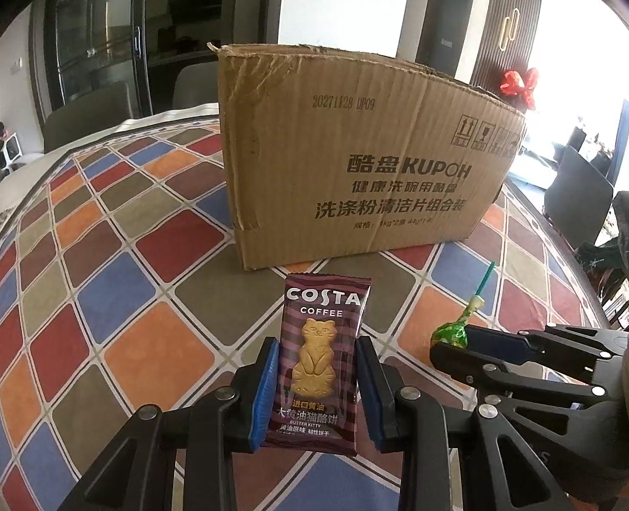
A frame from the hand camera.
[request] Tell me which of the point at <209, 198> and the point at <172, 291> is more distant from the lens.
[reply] The point at <209, 198>
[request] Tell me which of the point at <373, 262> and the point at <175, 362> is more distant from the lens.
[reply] The point at <373, 262>
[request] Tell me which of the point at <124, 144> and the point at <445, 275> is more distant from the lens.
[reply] The point at <124, 144>
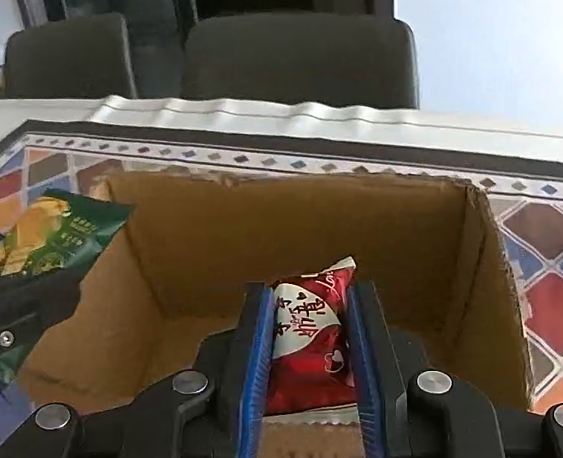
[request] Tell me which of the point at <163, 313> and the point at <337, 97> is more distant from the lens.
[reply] The point at <337, 97>
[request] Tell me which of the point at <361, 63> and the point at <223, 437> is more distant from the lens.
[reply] The point at <361, 63>
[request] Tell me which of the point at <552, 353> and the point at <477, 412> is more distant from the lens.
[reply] The point at <552, 353>
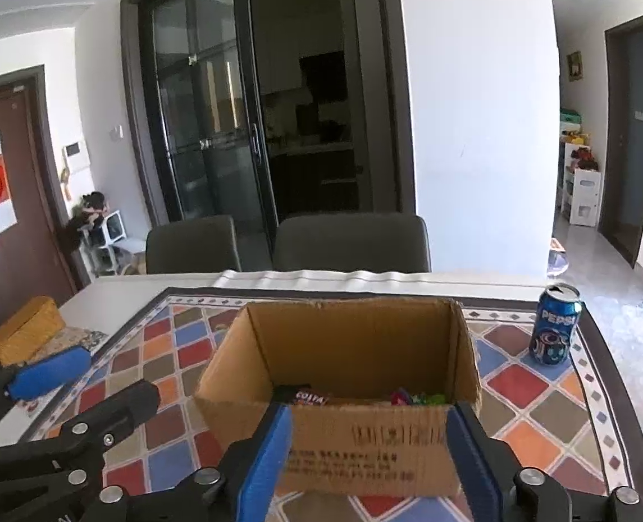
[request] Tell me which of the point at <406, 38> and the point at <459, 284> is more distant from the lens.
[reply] The point at <406, 38>
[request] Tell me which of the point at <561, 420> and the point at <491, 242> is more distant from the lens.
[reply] The point at <491, 242>
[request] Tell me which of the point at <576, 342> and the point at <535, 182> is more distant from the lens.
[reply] The point at <535, 182>
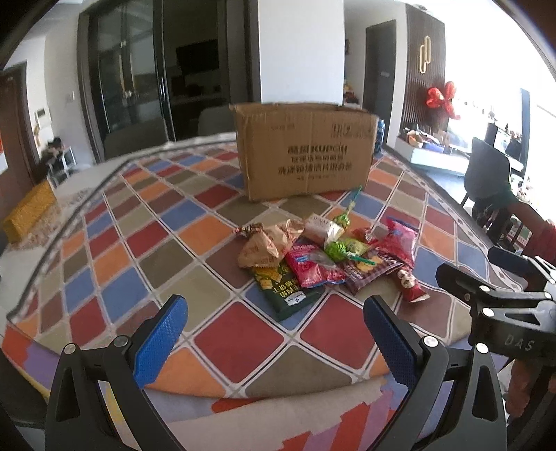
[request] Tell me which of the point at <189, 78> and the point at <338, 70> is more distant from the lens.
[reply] The point at <189, 78>
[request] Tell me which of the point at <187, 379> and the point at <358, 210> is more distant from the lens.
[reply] The point at <358, 210>
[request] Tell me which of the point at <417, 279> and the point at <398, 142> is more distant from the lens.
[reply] The point at <398, 142>
